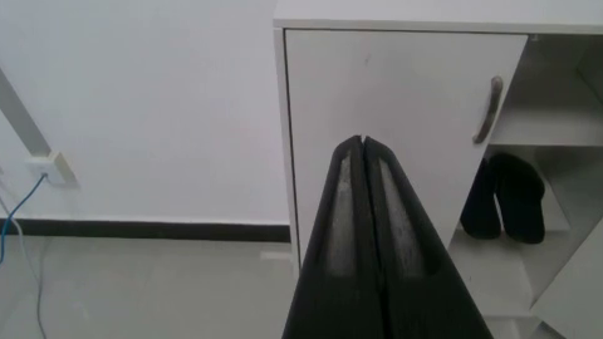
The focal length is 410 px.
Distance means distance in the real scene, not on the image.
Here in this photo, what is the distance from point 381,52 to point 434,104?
0.332 ft

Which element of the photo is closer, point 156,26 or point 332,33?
point 332,33

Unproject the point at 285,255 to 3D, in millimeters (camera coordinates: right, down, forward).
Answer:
(-43, 247, 1198)

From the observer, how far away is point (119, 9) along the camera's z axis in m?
0.757

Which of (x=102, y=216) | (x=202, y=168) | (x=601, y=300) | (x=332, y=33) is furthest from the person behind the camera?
(x=102, y=216)

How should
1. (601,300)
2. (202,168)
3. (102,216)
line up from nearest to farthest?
1. (601,300)
2. (202,168)
3. (102,216)

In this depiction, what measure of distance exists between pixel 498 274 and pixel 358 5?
2.654ft

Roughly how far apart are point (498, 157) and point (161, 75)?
29.19 inches

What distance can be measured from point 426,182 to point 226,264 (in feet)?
2.475

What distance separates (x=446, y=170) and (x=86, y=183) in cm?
93.2

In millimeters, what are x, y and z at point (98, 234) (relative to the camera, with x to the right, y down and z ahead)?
(-593, 190, 1256)

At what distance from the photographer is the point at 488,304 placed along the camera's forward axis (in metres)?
0.929

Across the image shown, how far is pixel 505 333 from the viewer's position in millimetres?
1023

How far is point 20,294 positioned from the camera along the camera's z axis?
1.164m

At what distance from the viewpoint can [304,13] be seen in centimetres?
42.4

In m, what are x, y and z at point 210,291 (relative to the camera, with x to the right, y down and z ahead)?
(-0.244, 0.331, 1.140)

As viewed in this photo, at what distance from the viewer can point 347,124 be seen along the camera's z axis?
518 mm

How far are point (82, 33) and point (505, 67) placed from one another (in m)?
0.739

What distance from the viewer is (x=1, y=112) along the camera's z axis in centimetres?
92.8

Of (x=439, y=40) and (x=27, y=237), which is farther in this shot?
(x=27, y=237)

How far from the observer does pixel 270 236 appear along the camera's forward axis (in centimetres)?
121.2

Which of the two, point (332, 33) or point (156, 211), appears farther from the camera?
point (156, 211)

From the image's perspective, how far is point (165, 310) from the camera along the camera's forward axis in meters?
1.112
